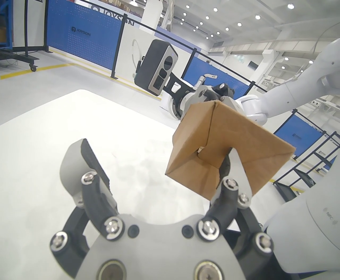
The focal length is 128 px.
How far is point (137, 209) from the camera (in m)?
0.291
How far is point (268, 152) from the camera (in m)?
0.103
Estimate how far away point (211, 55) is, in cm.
570.1
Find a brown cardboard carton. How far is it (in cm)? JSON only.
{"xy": [239, 132], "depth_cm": 10.3}
